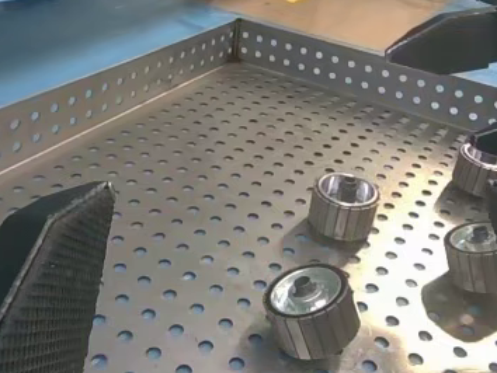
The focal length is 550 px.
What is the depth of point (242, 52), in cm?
49.8
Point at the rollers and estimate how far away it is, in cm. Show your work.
Pixel: (313, 310)
Endpoints: (300, 267), (323, 360)
Size in the image = sqrt((323 - 300)^2 + (360 - 267)^2) = 96 px
Physical size ≈ 3.8 cm
Depth = focal length * physical size / size in the image = 550 * 3.8 / 96 = 21.8 cm
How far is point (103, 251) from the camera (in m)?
0.094
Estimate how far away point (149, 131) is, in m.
0.374
